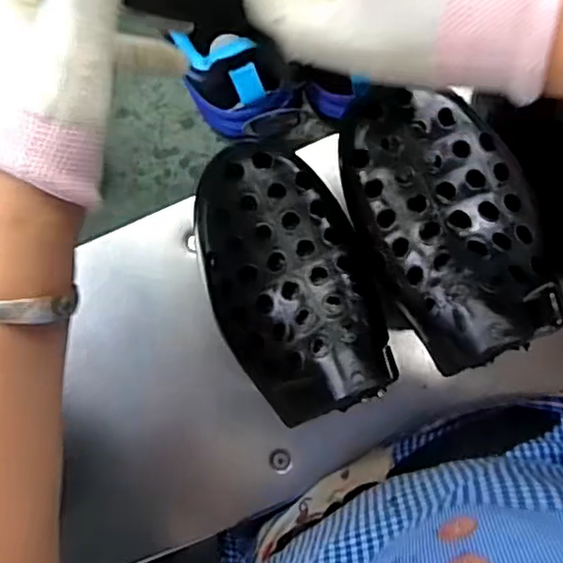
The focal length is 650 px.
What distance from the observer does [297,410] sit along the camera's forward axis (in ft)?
1.121

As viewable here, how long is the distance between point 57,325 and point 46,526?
107 millimetres

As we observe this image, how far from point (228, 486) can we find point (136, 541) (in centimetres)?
8.0

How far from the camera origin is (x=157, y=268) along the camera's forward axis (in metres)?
0.502

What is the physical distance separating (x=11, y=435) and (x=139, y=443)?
215 millimetres

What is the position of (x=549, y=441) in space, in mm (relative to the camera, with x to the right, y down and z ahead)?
(174, 104, 418)

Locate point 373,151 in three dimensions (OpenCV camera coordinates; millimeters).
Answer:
(44, -62, 312)

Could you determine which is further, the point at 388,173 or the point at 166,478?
the point at 166,478

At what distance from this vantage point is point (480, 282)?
28.7 centimetres

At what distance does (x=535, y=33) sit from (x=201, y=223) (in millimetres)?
196

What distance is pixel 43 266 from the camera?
10.73 inches

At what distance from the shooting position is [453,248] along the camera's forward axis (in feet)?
0.974

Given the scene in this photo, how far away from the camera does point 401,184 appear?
1.009 feet

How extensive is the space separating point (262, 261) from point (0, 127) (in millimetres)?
135

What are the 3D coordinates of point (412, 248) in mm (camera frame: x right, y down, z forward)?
(62, -15, 305)

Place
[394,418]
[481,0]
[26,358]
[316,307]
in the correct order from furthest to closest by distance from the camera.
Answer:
[394,418] > [316,307] > [26,358] > [481,0]

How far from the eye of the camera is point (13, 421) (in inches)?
11.65

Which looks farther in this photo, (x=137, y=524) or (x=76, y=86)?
(x=137, y=524)

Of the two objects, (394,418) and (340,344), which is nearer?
(340,344)

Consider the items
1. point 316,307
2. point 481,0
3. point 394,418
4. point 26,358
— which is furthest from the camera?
point 394,418

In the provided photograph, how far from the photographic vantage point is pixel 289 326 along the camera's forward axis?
0.323 m

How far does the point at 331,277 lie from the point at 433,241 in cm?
5.3

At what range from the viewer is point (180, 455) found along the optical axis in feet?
1.663
